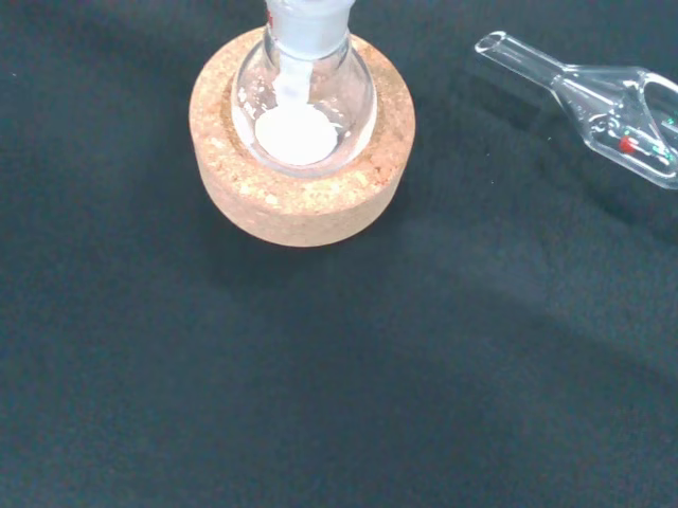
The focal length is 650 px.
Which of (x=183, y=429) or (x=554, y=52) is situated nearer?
(x=183, y=429)

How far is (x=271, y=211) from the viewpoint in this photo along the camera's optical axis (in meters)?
0.214

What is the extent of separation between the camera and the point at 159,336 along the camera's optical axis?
0.220 metres

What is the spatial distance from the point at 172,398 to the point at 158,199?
73mm

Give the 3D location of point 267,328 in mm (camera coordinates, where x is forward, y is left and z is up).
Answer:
(225, 26, -26)

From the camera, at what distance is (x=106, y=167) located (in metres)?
0.241

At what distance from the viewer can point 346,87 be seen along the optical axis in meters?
0.213

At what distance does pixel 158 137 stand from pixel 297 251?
0.070 metres

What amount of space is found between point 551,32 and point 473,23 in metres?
0.036

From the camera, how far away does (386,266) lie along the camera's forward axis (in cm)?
23.9

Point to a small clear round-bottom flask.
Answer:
[304, 106]

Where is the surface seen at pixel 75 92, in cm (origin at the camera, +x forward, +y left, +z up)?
(25.1, 10.2, 6.3)

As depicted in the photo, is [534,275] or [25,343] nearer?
[25,343]

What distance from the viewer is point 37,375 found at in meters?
0.211

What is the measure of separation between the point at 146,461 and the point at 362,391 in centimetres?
7.3

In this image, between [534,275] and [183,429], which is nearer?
[183,429]

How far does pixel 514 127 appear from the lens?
0.270m

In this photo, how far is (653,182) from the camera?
0.267 meters
